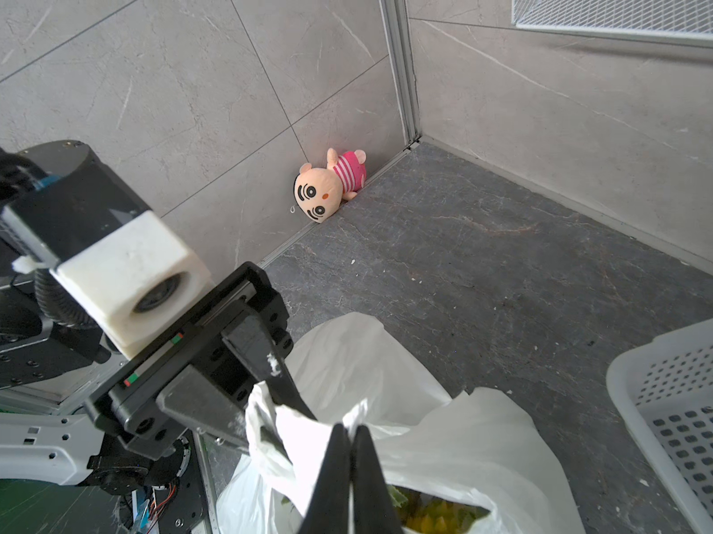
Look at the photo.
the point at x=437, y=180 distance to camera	65 centimeters.
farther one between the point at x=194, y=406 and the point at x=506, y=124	The point at x=506, y=124.
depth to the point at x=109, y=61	44 centimeters.
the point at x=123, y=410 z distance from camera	13 centimeters.
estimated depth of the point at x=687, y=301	38 centimeters.
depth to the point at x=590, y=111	42 centimeters.
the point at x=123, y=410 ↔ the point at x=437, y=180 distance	63 centimeters.
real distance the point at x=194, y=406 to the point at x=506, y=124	62 centimeters.
